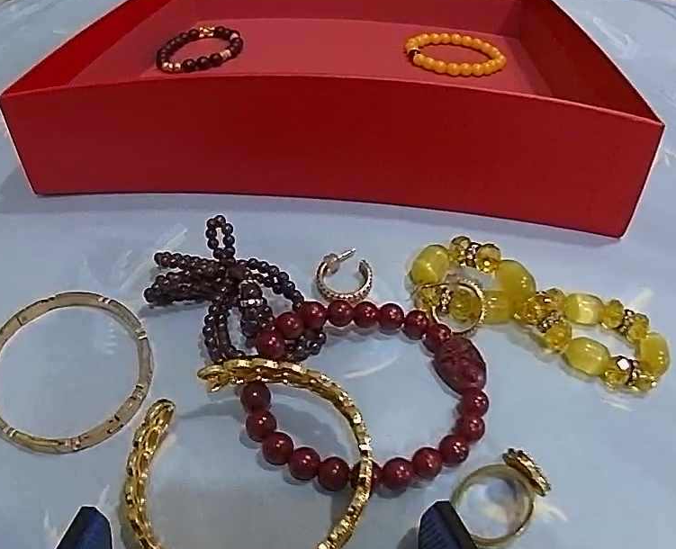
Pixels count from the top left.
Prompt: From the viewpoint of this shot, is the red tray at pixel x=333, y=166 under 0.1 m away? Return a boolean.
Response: false

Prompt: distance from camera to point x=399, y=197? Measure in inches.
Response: about 7.8 in

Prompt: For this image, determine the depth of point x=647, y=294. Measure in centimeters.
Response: about 17.6 cm

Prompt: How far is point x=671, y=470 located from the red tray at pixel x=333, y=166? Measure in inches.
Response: about 5.6 in

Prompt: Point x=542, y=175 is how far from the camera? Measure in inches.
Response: about 7.1 in

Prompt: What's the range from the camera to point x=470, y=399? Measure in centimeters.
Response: about 13.9 cm

